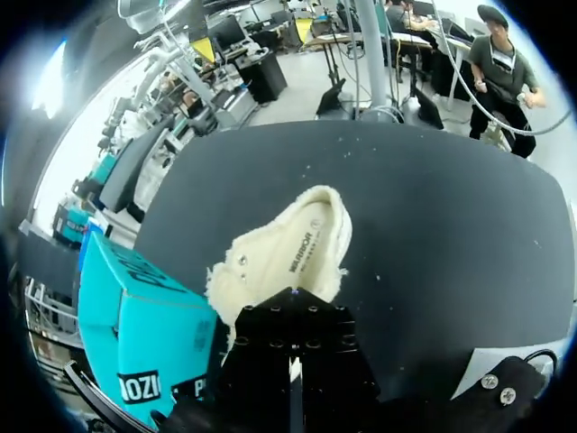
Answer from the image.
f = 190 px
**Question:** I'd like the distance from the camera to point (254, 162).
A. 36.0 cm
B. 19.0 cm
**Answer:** A

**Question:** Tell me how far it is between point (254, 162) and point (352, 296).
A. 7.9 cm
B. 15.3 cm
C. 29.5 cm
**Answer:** C

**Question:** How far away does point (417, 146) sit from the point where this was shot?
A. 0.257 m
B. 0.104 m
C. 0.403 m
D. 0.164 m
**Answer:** A

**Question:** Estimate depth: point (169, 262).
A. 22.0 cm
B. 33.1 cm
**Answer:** B

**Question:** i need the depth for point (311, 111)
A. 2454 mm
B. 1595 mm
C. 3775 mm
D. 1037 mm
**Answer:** B

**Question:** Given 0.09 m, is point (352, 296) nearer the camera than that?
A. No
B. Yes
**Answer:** A

